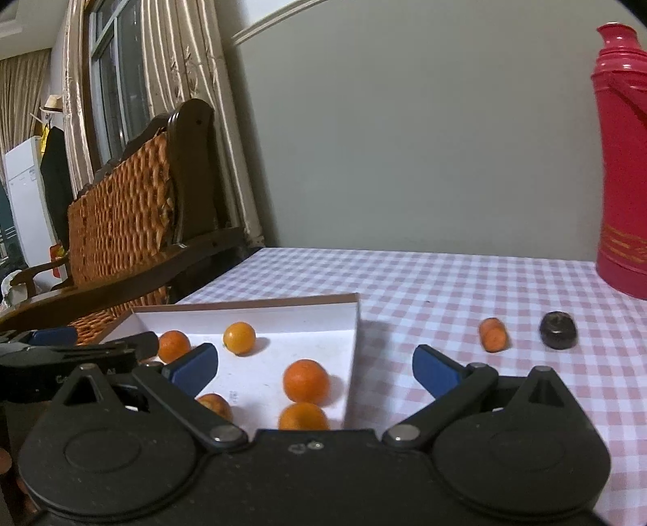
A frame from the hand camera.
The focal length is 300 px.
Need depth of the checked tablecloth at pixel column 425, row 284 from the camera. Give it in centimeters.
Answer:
40.1 cm.
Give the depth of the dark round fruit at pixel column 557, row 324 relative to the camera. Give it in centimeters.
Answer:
21.7 cm.
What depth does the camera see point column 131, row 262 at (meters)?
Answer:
Roughly 0.729 m.
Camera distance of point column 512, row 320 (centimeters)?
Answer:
Maybe 28.0 cm.
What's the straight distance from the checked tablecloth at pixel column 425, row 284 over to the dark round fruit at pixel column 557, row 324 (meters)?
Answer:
That's roughly 0.203 m.
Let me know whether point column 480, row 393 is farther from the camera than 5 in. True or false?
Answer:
false
